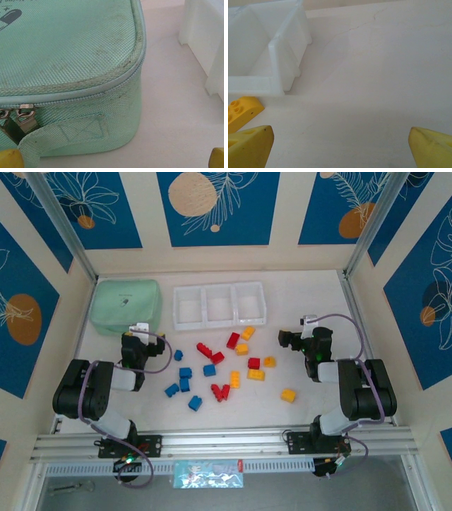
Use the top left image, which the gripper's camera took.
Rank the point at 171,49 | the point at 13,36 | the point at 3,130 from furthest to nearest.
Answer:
the point at 171,49 → the point at 13,36 → the point at 3,130

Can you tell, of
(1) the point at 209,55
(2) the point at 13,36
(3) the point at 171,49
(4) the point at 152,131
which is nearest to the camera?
(2) the point at 13,36

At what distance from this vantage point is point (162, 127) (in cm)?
17.5

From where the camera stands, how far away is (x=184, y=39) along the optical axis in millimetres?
251

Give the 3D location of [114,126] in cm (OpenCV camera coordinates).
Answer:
(0.2, 3.2, 13.9)

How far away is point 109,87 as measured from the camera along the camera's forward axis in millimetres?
105

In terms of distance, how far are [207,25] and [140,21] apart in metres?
0.095

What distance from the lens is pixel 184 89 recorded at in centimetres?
20.3

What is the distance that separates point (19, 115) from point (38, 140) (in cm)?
2.5

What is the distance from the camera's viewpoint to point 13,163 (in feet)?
0.284

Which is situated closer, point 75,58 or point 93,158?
point 75,58

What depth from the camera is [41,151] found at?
5.26 inches

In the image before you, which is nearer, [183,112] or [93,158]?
[93,158]

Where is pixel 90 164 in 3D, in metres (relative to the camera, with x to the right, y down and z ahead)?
(-0.019, 0.069, 0.157)

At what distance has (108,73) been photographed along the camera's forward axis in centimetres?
10.4

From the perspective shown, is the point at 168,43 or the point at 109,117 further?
the point at 168,43

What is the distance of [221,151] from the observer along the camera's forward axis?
0.083 m

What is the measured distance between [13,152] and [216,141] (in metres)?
0.156

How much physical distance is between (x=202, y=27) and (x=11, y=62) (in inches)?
7.43

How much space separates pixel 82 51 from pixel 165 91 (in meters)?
0.118

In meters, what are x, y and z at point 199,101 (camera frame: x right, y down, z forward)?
(0.089, 0.018, 0.191)

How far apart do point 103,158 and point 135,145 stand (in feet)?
0.100

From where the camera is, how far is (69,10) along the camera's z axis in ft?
0.540
